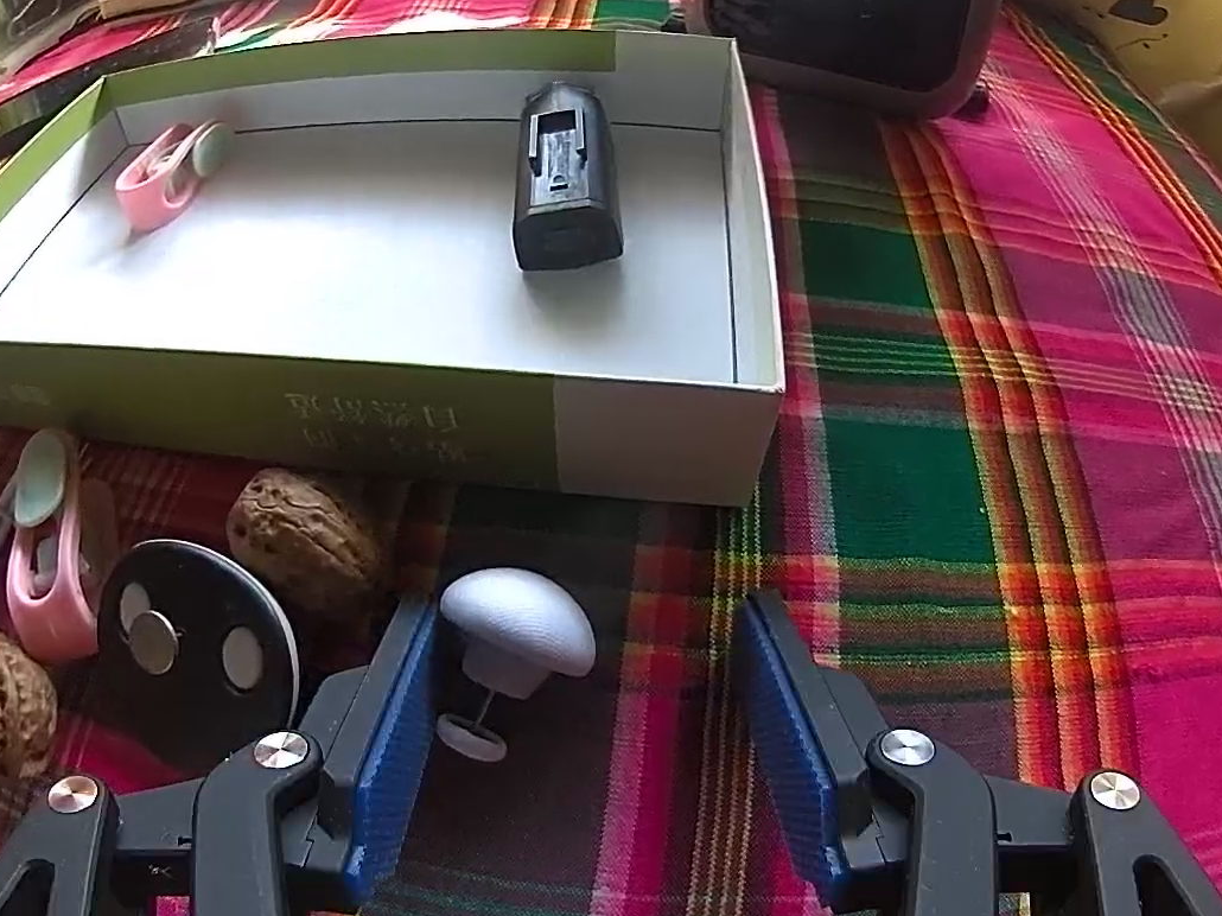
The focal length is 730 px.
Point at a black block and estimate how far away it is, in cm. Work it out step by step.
Location: (565, 188)
Opposite edges: (516, 181), (614, 170)
Span in pixels = √((614 - 516)² + (181 - 170)²) = 99 px
Actual span ≈ 2.5 cm
Distance from the camera = focal length · actual span / span in pixels = 730 · 2.5 / 99 = 18.4 cm
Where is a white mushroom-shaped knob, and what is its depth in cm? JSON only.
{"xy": [517, 623], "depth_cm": 10.4}
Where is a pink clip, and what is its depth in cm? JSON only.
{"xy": [165, 178], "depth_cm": 19.7}
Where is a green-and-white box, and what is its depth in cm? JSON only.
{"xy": [663, 437], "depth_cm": 12.4}
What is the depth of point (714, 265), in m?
0.184
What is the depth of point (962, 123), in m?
0.249
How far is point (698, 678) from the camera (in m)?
0.121
